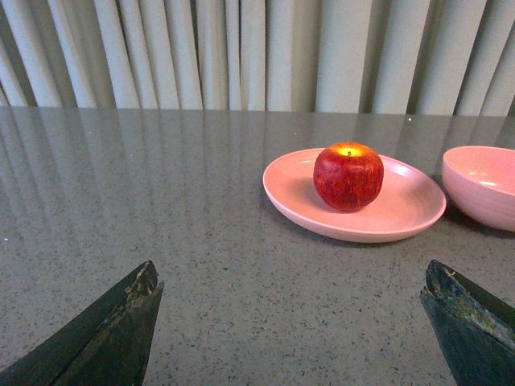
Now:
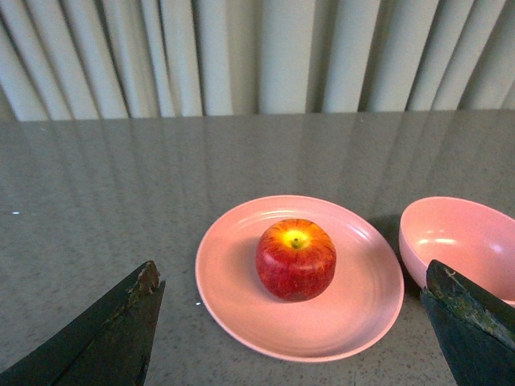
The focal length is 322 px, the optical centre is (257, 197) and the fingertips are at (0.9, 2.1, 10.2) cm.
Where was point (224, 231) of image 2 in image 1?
[285, 167]
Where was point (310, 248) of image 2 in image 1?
[361, 156]
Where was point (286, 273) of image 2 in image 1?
[340, 171]
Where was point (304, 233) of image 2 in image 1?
[356, 149]
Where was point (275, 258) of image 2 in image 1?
[331, 160]
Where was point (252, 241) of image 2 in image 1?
[308, 178]
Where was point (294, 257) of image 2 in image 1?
[348, 159]
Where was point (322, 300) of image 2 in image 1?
[371, 213]
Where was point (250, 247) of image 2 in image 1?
[308, 182]
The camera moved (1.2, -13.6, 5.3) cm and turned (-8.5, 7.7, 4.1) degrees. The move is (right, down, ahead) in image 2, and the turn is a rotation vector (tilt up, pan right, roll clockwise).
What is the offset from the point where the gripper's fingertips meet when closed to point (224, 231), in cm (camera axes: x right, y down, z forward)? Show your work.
In image 1: (285, 167)
Lens distortion: small
Corrected for the turn = (285, 167) rotated by (8.5, -7.7, -4.1) degrees = (238, 117)
Parallax in y = 117 - 231 = -114 px
Pixels from centre = 117 - 197 = -80 px
Depth = (focal length * move down - pixels from centre * move ahead) / parallax = (322 * (-13.6) - (-80) * 5.3) / (-114) = (-4379.2 - (-424)) / (-114) = -3955.2 / (-114) = 34.7 cm
Right of the camera = (x - centre x) * depth / focal length = (224 - 257) * 34.7 / 322 = -3.6 cm
Down from the camera = (y - centre y) * depth / focal length = (231 - 197) * 34.7 / 322 = 3.7 cm
From the fingertips = (right, down, depth) - fingertips = (-3.6, 3.7, 34.7) - (0.9, 2.1, 10.2) = (-4.5, 1.6, 24.5) cm
Between the fingers? no
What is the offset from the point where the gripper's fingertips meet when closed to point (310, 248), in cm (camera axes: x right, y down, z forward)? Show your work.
In image 1: (361, 156)
Lens distortion: small
Corrected for the turn = (361, 156) rotated by (8.5, -7.7, -4.1) degrees = (313, 102)
Parallax in y = 102 - 248 = -146 px
Pixels from centre = 102 - 197 = -95 px
Depth = (focal length * move down - pixels from centre * move ahead) / parallax = (322 * (-13.6) - (-95) * 5.3) / (-146) = (-4379.2 - (-503.5)) / (-146) = -3875.7 / (-146) = 26.5 cm
Right of the camera = (x - centre x) * depth / focal length = (310 - 257) * 26.5 / 322 = 4.4 cm
Down from the camera = (y - centre y) * depth / focal length = (248 - 197) * 26.5 / 322 = 4.2 cm
From the fingertips = (right, down, depth) - fingertips = (4.4, 4.2, 26.5) - (0.9, 2.1, 10.2) = (3.5, 2.1, 16.3) cm
Between the fingers? no
